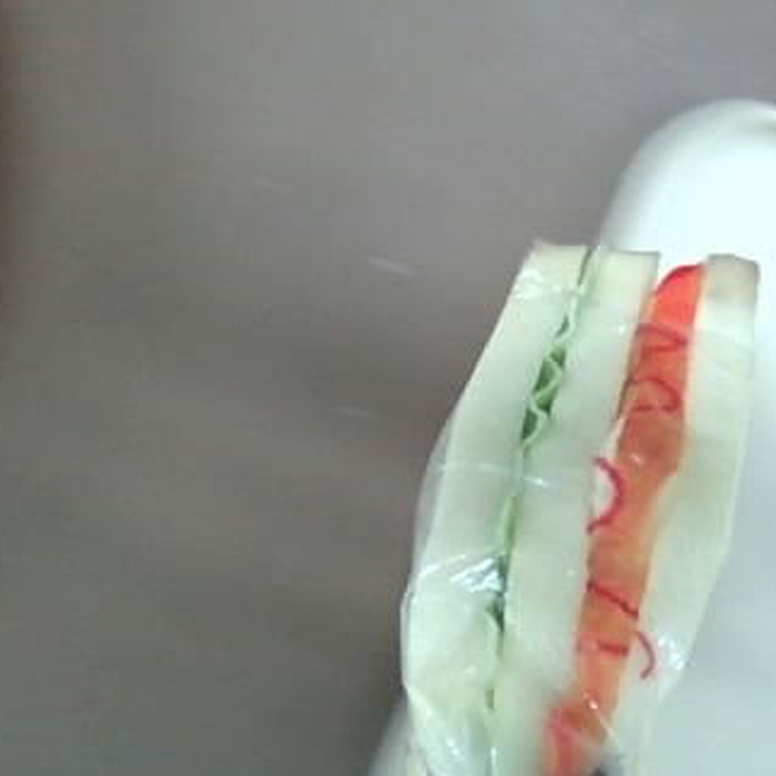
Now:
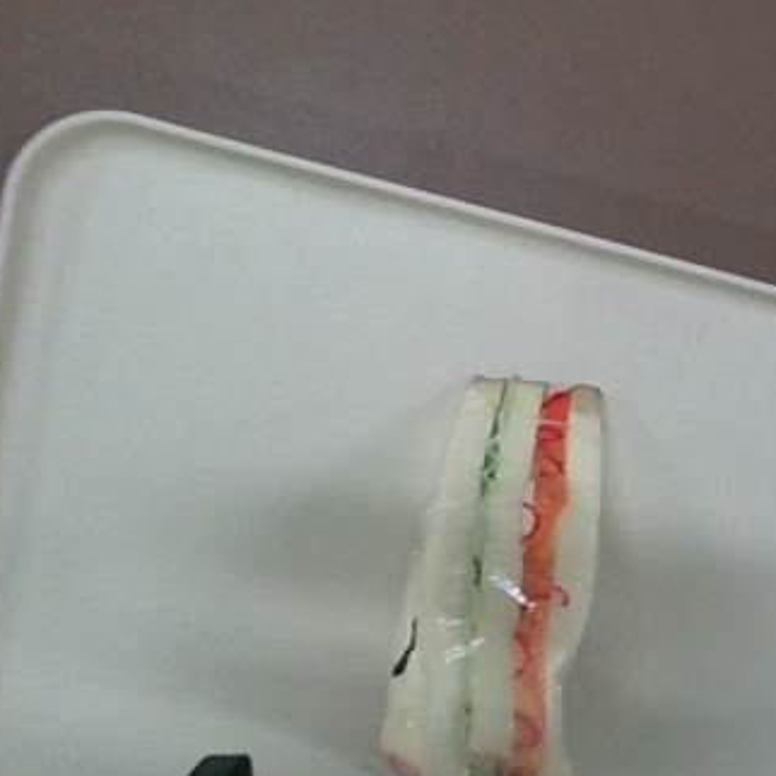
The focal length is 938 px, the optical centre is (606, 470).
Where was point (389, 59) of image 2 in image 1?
out of view
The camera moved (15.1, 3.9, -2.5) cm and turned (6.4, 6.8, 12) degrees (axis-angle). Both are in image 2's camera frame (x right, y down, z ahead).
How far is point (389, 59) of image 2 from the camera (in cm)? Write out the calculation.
Match in image 1: out of view, so can't triangulate
Depth ≈ 31.0 cm
